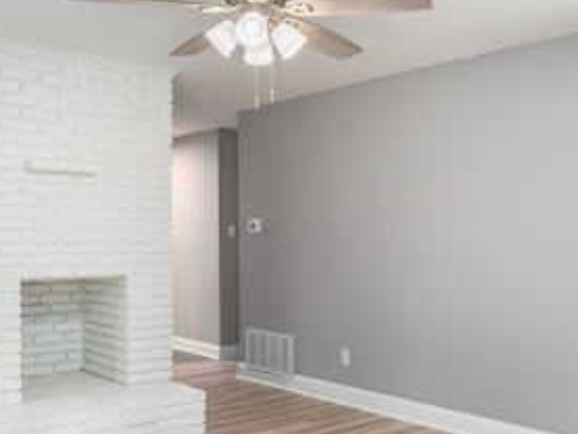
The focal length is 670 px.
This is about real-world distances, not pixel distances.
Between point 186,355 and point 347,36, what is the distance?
4520 millimetres

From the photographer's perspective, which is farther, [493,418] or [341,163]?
[341,163]

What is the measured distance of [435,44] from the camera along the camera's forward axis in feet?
13.7

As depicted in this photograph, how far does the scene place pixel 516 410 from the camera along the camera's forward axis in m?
4.07

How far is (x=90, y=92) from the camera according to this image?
15.4 feet

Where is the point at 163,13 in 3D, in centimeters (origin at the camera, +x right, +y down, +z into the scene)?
(-65, -108, 377)

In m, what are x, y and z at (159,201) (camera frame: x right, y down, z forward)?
(-0.90, -0.10, 4.99)

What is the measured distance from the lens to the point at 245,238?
638cm

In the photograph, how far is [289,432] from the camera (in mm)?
4552

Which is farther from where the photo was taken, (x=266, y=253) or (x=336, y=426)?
(x=266, y=253)

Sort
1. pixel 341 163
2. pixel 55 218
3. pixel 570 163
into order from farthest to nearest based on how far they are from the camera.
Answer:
pixel 341 163 > pixel 55 218 > pixel 570 163

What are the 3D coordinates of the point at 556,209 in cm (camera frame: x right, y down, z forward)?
(161, -4, 389)

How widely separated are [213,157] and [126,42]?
3.04 metres

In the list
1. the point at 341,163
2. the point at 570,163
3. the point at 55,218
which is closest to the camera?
the point at 570,163

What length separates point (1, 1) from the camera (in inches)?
144

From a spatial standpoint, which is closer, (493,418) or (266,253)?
(493,418)

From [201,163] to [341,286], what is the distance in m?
2.79

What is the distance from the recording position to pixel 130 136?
192 inches

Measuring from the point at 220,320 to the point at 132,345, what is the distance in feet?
8.17

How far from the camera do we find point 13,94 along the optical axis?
4.42 meters

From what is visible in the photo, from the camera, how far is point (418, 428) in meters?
4.59

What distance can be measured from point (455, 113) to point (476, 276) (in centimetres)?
111

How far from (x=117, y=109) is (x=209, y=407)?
232 cm
